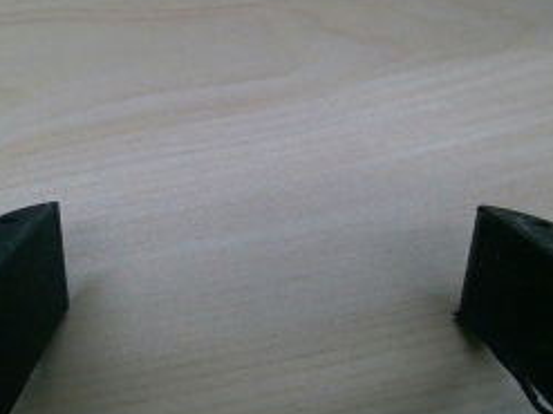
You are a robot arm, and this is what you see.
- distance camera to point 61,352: 3.7 inches
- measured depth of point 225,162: 4.7 inches
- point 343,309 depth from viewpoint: 4.2 inches
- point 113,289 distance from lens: 4.0 inches
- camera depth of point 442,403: 3.9 inches
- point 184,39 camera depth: 5.4 inches
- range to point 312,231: 4.5 inches
